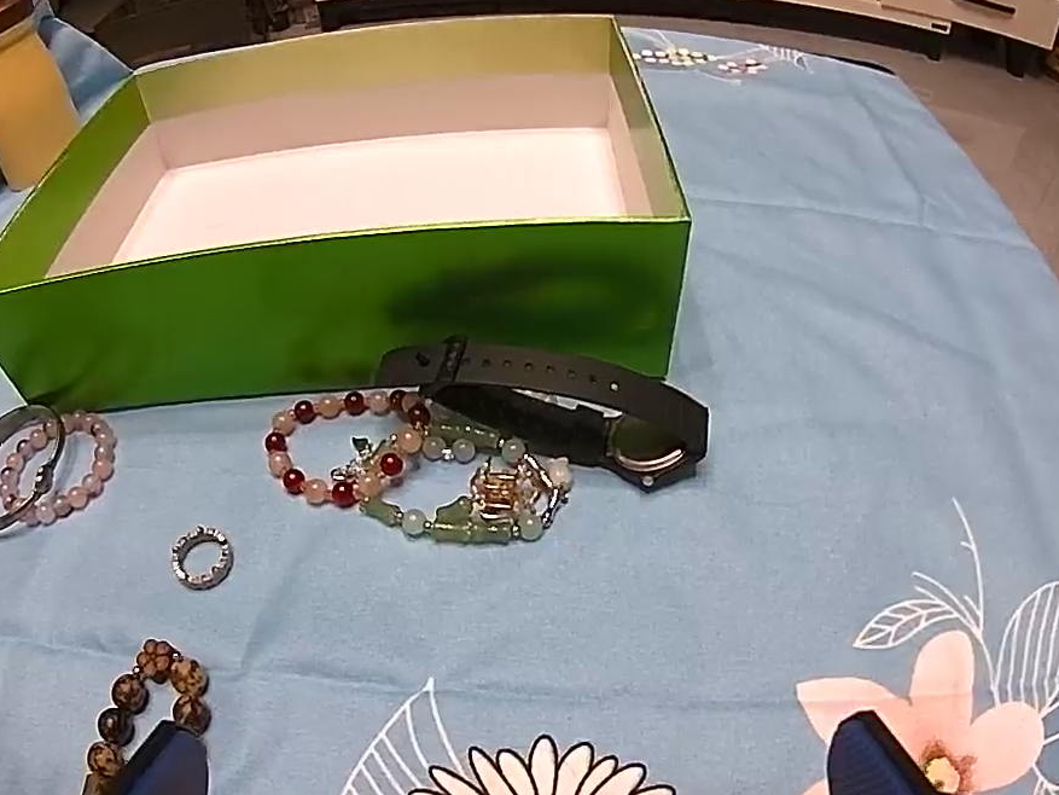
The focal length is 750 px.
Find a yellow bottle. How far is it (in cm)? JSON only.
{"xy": [27, 112], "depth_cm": 36.9}
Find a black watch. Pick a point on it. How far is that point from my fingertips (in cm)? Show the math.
Where the fingertips would meet: pixel (528, 715), depth ≈ 12.9 cm
Black watch: pixel (651, 440), depth ≈ 24.8 cm
Ahead = object depth - fingertip depth = 24.8 - 12.9 = 11.9 cm
Right of the fingertips ≈ 4.3 cm
Down from the fingertips ≈ -6.0 cm
Total distance = √(ahead² + right² + down²) = √(11.9² + 4.3² + (-6.0)²) = 14.0 cm
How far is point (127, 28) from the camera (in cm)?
133.5
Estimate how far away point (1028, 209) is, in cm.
116.3
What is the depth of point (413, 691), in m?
0.212
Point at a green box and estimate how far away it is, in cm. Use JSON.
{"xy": [329, 199], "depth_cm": 35.1}
